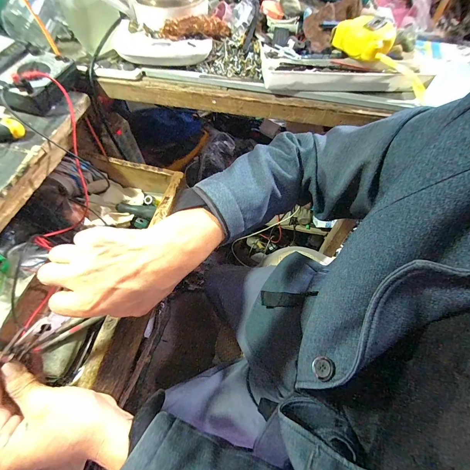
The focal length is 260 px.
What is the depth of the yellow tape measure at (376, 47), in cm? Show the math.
Endpoints: (332, 30), (425, 89)
Actual size ≈ 17.6 cm
Size in the image = √((425 − 332)² + (89 − 30)²) = 110 px
Depth = focal length × actual size ÷ size in the image = 260 × 17.6 ÷ 110 = 41.6 cm
